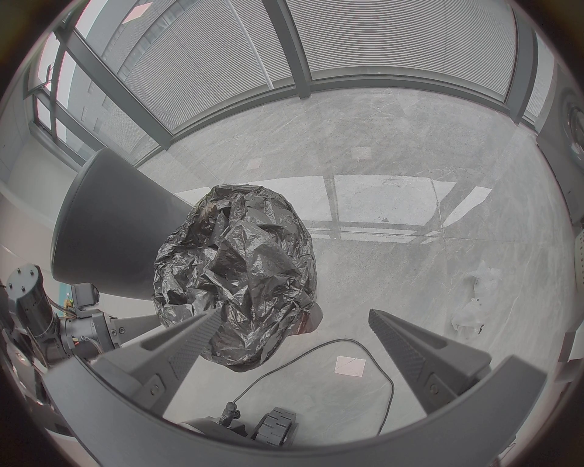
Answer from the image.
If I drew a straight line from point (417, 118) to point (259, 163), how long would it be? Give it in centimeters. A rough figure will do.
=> 69 cm
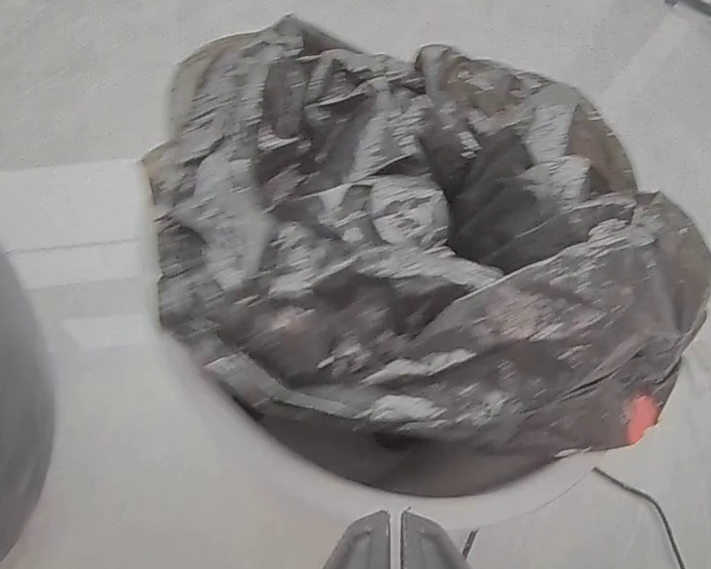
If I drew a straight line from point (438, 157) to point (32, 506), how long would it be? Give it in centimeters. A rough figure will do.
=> 36 cm
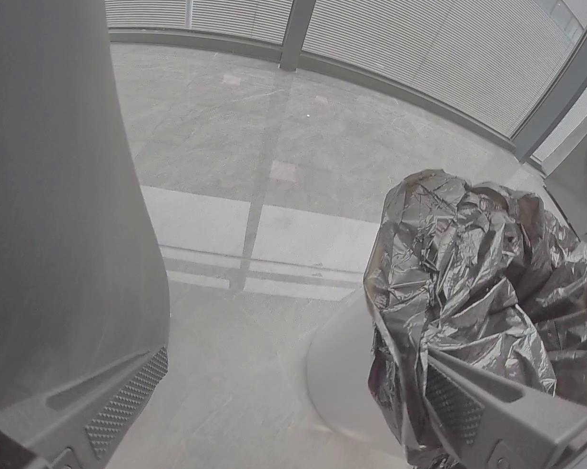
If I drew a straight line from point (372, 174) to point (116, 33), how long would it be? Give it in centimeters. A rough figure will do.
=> 116 cm
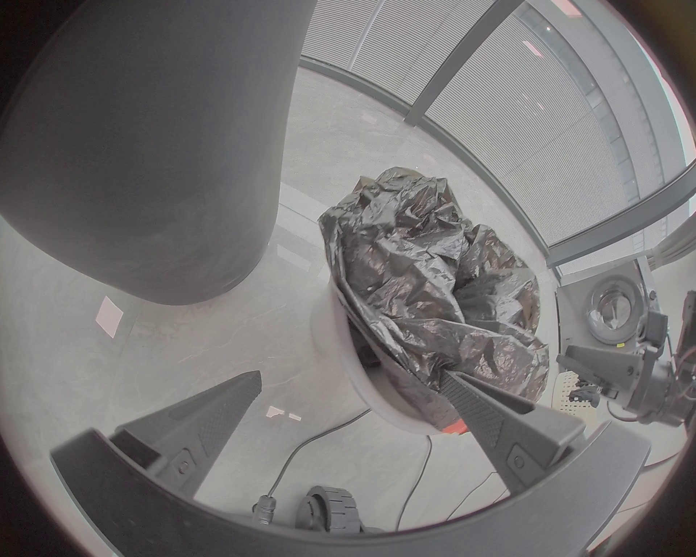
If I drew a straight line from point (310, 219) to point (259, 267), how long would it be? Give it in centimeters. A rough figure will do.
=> 15 cm
